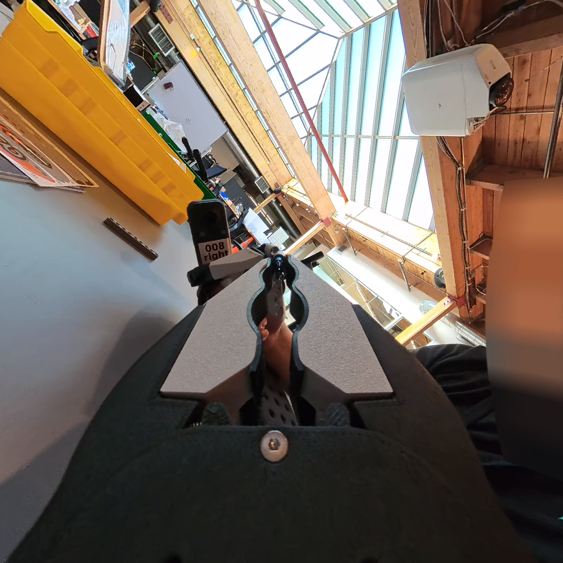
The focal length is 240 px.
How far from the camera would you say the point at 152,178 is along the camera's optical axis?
400 millimetres

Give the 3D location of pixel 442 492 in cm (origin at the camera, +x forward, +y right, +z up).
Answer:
(4.4, 3.0, -3.9)

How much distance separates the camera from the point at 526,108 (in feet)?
7.109

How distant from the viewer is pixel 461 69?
1.586m

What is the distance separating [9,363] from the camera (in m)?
0.114

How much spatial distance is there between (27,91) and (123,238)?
0.234m

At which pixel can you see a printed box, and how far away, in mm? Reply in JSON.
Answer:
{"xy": [30, 158], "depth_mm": 241}

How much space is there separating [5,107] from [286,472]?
0.457 metres

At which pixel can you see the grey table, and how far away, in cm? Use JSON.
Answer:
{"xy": [61, 320], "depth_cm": 15.1}

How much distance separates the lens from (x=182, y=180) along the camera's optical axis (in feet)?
1.357

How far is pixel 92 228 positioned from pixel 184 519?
0.299 meters

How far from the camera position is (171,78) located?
2.973 meters

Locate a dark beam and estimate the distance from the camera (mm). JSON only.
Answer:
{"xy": [131, 239], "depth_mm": 300}

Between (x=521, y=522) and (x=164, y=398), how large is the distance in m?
0.348

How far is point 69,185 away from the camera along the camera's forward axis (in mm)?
266

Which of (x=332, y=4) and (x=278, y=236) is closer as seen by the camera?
(x=278, y=236)

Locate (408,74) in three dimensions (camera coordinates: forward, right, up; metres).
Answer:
(1.939, 1.041, 1.696)

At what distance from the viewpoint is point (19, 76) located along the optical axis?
29.8cm

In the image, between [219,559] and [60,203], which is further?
[60,203]

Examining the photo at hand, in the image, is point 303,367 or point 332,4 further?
point 332,4
